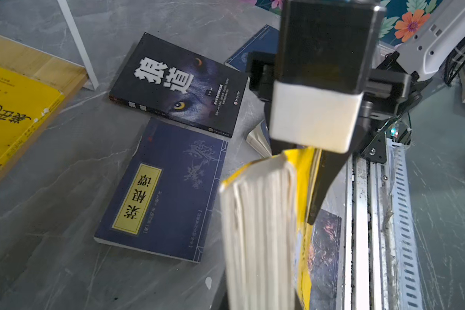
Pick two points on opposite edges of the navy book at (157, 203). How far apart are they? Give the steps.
Physical size ≈ 18.1 cm
Edges: (146, 252), (176, 126)
Apparent size = √((176 - 146)² + (252 - 126)²) = 130 px
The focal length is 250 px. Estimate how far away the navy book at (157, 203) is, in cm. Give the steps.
Distance from the camera = focal length · physical size / apparent size = 250 · 18.1 / 130 = 34.8 cm
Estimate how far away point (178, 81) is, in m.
0.462
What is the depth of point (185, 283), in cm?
32.4
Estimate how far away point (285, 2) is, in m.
0.078
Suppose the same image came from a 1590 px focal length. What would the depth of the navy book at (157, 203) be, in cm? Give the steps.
Distance from the camera = focal length · physical size / apparent size = 1590 · 18.1 / 130 = 221.4 cm
